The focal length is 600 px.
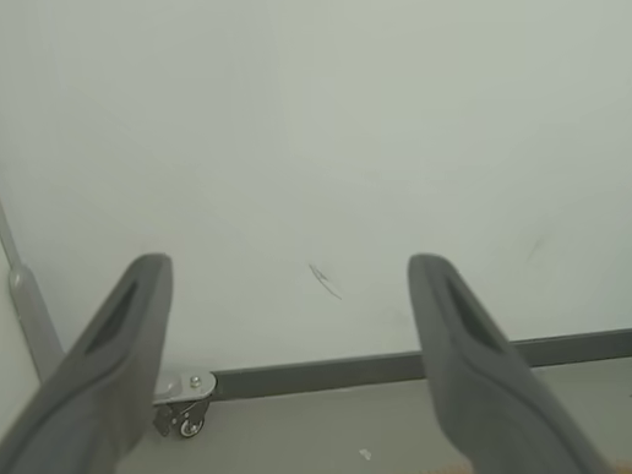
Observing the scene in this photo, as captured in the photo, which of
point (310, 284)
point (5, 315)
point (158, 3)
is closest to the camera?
point (158, 3)

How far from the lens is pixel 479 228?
0.687m

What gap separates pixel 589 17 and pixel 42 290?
0.646m

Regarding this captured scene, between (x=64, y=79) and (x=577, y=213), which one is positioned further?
(x=577, y=213)

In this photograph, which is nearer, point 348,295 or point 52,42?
point 52,42

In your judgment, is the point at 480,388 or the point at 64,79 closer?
the point at 480,388

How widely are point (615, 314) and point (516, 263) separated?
0.530ft

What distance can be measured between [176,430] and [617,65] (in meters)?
0.625

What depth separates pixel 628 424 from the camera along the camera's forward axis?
70.1 cm

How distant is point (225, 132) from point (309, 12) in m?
0.145

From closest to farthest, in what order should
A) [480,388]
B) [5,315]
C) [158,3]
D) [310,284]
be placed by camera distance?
[480,388] < [158,3] < [5,315] < [310,284]

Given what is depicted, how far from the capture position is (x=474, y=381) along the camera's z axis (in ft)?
0.261

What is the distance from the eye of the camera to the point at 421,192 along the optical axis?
658mm

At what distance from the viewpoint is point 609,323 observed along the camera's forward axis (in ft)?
2.528

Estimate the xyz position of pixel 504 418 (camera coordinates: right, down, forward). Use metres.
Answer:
(0.022, 0.021, 0.074)

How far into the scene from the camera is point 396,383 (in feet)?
2.559

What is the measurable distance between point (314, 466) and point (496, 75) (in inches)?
18.22

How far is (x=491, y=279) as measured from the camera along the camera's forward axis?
723 millimetres

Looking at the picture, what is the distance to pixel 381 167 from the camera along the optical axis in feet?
2.096

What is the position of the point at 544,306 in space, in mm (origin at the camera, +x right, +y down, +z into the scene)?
(280, 85, 750)

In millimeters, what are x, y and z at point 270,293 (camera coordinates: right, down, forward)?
(-53, 65, 708)

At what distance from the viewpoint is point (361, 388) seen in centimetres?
78.0

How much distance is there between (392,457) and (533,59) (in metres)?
0.451
